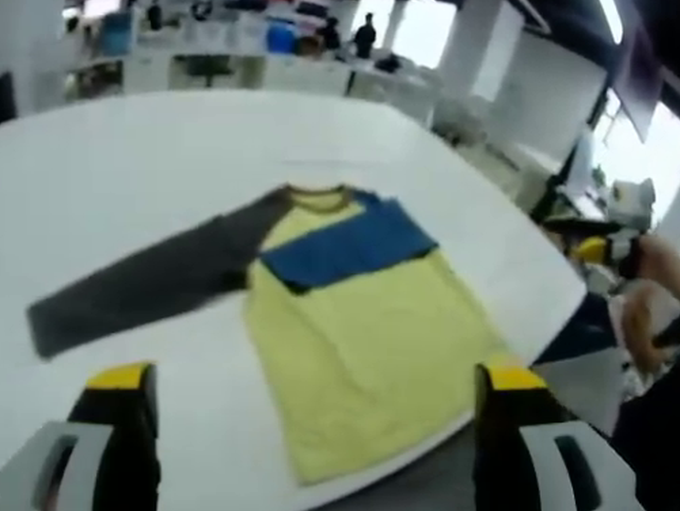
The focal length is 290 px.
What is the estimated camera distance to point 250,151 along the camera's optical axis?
1.944 feet

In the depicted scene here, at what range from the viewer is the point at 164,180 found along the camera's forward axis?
44.5cm

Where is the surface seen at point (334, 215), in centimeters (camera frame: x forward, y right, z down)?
(50.2, -0.9, -7.0)

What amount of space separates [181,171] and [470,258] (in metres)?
0.589

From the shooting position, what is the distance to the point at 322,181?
0.579m

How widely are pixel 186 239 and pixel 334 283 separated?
0.219 m

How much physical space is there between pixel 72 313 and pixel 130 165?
349 millimetres

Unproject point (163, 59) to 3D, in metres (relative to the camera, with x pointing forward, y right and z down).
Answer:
(1.485, -1.289, -1.479)

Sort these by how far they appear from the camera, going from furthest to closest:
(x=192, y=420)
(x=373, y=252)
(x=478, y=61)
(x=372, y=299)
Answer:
(x=478, y=61), (x=373, y=252), (x=372, y=299), (x=192, y=420)

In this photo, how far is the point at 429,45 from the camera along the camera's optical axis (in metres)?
4.348

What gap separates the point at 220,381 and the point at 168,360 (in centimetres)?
6.1

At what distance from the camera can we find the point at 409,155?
83.4 cm

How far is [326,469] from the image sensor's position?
222 mm

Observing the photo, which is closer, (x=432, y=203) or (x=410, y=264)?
(x=410, y=264)

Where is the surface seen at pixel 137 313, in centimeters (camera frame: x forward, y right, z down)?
(27.0, -23.2, 6.9)

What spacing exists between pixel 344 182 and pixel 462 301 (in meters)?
0.338

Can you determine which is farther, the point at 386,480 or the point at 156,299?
the point at 156,299

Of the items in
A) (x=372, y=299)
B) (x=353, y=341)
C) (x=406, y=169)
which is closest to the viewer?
(x=353, y=341)

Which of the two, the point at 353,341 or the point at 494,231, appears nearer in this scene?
the point at 353,341

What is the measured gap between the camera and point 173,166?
47.9 centimetres

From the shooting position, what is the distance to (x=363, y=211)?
529 mm

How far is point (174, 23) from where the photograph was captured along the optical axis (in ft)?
10.520

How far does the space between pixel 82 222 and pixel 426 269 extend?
22.69 inches
